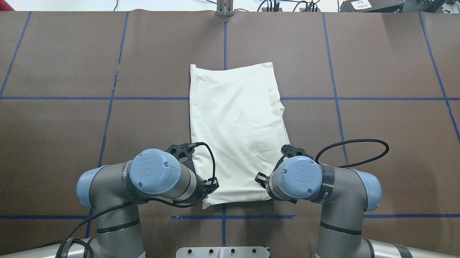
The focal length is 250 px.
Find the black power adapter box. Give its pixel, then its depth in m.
(353, 6), 1.105 m
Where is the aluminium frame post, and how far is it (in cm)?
(224, 8), 99.1 cm
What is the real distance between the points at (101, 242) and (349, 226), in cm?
44.2
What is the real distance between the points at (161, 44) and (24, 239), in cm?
77.0
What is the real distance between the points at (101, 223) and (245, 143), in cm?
49.2
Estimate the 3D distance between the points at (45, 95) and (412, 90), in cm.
132.6
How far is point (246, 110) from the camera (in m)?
0.876
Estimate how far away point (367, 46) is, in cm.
98.1
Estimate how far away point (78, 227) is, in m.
0.742
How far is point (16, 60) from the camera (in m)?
0.938
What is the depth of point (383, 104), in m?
0.896
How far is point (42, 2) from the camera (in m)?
1.185
